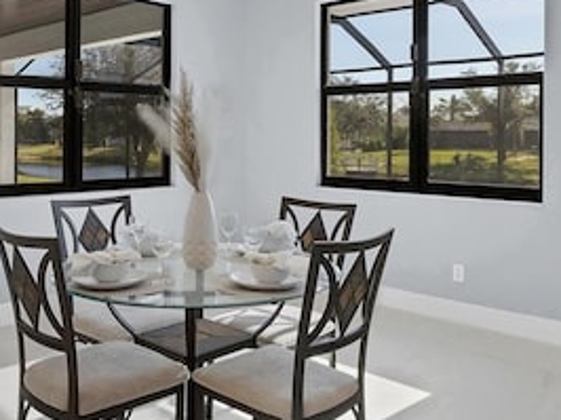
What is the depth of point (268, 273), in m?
2.354
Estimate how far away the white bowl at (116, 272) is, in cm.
232.0
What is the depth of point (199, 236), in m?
2.668
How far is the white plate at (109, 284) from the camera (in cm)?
234.8
